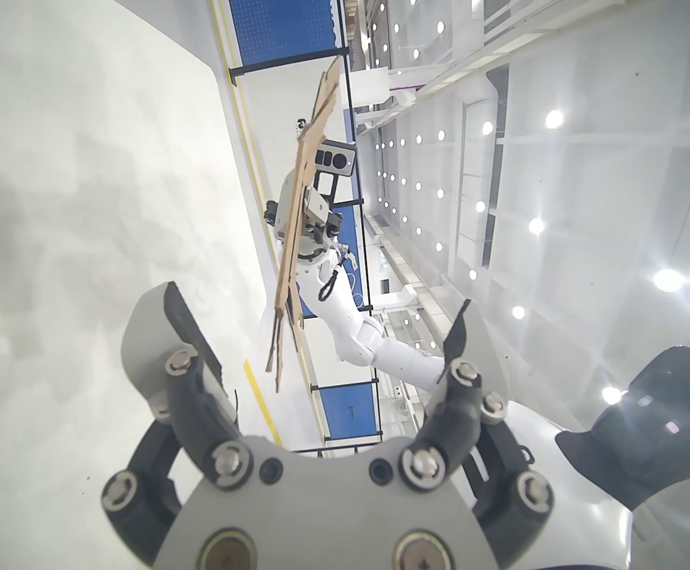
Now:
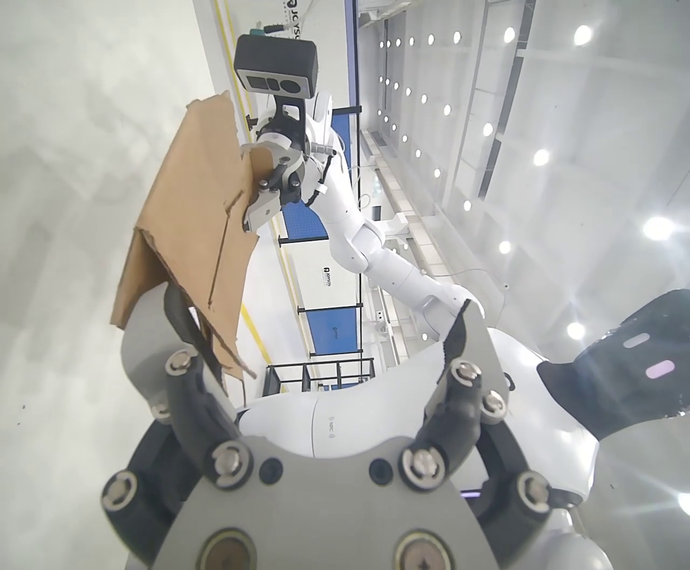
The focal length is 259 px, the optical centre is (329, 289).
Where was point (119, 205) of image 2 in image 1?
hidden
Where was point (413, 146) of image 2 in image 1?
[413, 225]
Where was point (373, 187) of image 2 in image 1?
[380, 262]
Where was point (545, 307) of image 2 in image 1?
[573, 372]
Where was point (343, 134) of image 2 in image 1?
[348, 222]
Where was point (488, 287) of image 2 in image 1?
[508, 354]
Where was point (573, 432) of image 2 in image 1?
[602, 503]
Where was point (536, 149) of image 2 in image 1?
[530, 219]
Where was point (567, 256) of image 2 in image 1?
[584, 316]
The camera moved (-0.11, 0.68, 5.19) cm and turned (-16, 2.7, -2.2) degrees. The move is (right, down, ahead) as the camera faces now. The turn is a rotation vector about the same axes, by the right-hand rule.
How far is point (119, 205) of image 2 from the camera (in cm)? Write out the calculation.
In image 1: hidden, so can't triangulate
Depth by eye ≈ 27.0 cm
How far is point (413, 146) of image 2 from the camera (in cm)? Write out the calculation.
In image 1: (413, 225)
Lens distortion: small
Corrected for the turn = (413, 225) rotated by (16, -2.7, 2.2) degrees = (413, 146)
Parallax in x = 413 - 413 = 0 px, too small to triangulate
Depth by eye ≈ 625.3 cm
